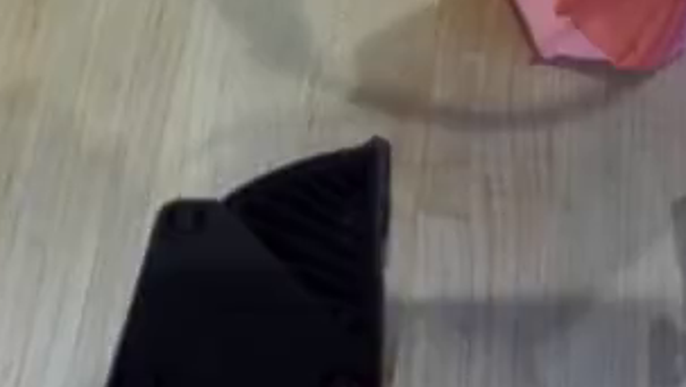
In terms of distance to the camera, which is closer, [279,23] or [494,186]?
[494,186]

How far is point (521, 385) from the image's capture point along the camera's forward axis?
26.4cm

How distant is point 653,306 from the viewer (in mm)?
265

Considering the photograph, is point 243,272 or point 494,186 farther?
point 494,186

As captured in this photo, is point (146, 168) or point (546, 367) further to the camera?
point (146, 168)

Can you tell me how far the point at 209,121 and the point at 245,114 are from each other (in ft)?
0.043

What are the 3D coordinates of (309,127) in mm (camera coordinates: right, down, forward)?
(-12, -23, 291)

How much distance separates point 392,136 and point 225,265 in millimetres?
146

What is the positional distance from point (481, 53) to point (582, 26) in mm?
42

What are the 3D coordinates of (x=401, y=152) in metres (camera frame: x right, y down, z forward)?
(0.021, -0.014, 0.285)

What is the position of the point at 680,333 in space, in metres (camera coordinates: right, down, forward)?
(0.108, 0.045, 0.262)

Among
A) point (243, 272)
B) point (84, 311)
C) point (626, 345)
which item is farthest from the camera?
point (84, 311)

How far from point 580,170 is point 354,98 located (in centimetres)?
8.3

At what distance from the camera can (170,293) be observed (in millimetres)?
145

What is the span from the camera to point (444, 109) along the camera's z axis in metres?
0.287

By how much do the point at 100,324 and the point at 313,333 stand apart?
16.9 centimetres

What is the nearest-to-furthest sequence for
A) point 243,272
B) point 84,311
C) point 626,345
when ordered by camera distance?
point 243,272 < point 626,345 < point 84,311

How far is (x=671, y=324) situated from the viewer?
263 millimetres

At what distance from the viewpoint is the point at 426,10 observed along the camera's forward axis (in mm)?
297

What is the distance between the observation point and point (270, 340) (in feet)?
0.432

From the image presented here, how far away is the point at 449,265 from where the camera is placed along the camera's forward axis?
0.902ft

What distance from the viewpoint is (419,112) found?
28.8 centimetres

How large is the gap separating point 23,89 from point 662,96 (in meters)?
0.229
